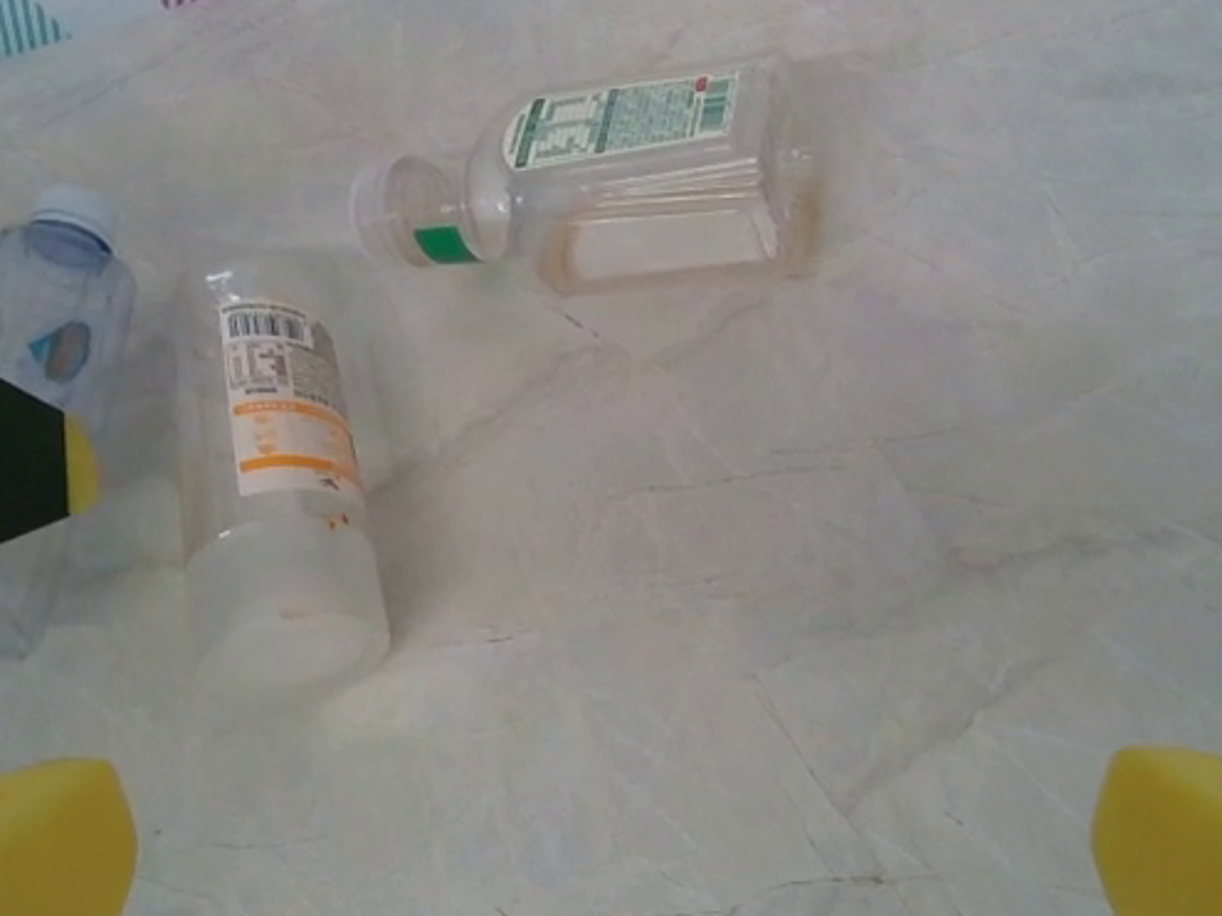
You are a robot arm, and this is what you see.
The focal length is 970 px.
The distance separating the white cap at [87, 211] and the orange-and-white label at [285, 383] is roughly 14 cm.
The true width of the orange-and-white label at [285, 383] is 3 cm.
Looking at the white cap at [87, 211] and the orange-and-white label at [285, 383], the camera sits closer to the orange-and-white label.
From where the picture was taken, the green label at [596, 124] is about 30 cm away.
